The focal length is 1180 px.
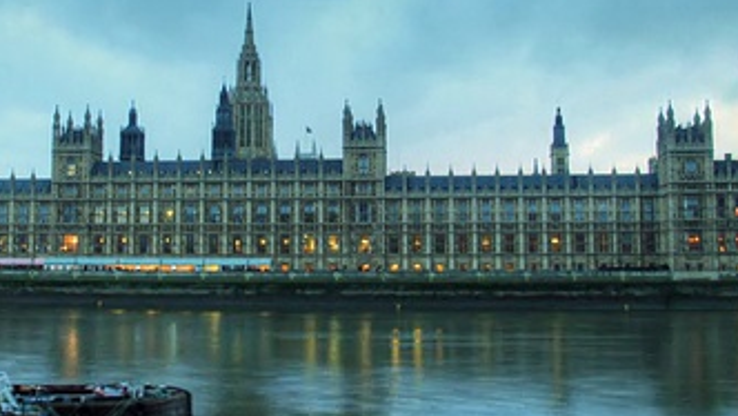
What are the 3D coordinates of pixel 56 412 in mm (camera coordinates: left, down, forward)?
(9974, 6538, 37332)

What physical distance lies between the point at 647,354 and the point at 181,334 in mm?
28343

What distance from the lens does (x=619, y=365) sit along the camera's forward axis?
191 ft

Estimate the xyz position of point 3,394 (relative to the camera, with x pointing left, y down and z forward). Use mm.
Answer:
(11400, 5834, 36319)

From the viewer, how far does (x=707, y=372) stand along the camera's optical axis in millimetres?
55754

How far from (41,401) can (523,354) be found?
3187 cm

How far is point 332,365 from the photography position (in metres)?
57.1

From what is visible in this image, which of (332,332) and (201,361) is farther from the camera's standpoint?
(332,332)

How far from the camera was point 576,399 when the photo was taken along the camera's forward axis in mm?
46471

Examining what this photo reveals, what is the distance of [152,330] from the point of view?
77627 millimetres

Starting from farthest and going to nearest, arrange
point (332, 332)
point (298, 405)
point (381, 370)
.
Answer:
point (332, 332)
point (381, 370)
point (298, 405)

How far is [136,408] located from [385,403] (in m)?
10.8

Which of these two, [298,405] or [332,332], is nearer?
[298,405]

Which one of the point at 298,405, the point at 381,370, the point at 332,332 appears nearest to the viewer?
the point at 298,405

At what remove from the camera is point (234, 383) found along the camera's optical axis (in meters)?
49.3

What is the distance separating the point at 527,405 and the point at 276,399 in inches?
370

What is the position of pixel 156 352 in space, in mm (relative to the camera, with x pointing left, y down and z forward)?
(11161, 7596, 61659)

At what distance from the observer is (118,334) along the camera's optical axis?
73.0 m

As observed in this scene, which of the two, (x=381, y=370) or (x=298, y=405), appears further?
(x=381, y=370)

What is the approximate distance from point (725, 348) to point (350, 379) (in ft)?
87.5

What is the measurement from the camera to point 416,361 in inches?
2342

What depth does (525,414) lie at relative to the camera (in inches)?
1678

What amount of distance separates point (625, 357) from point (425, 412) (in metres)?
23.0
